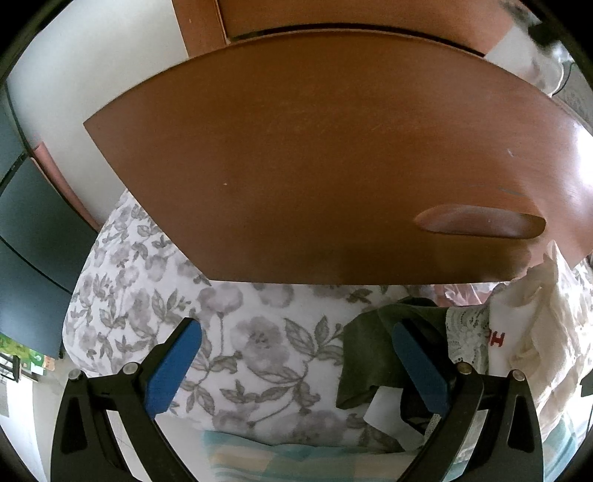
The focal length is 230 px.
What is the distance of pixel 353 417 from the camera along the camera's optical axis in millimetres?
197

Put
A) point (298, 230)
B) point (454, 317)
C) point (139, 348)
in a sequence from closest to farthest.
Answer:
point (298, 230), point (454, 317), point (139, 348)

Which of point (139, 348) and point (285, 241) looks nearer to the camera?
point (285, 241)

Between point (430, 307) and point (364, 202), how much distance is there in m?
0.126

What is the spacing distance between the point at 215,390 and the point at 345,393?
0.155m

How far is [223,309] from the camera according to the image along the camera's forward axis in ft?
0.947

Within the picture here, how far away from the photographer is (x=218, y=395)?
22.6 centimetres

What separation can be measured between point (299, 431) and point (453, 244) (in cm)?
23.5

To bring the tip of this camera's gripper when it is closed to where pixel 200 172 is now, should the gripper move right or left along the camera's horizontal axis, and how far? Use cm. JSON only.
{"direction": "left", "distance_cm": 3.8}

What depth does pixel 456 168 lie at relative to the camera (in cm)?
6.5

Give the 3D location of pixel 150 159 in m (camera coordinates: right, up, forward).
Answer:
(-0.059, 0.039, 0.073)

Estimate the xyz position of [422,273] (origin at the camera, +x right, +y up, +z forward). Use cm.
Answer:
(8.4, -1.3, 13.4)

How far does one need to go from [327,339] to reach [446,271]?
0.165 m

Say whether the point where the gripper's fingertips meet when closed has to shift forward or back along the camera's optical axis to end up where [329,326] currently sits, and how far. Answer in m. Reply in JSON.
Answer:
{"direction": "forward", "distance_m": 0.129}

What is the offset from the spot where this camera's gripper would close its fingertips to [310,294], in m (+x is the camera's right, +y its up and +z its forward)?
(0.019, -0.015, 0.154)

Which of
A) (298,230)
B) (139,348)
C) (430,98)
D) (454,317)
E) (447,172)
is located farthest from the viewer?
(139,348)

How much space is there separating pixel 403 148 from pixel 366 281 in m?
0.103

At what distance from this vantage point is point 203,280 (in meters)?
0.316

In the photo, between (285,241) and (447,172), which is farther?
(285,241)

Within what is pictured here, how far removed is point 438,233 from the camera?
98 mm

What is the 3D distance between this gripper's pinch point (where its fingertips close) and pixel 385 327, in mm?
106

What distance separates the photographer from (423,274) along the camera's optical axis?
0.440 feet

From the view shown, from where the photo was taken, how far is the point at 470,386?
0.170ft

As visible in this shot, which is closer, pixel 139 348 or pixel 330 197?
pixel 330 197

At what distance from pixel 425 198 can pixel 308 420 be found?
24.2cm

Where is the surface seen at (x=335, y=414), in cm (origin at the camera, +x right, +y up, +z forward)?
(4.4, -17.5, 20.2)

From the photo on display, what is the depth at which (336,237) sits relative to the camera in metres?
0.110
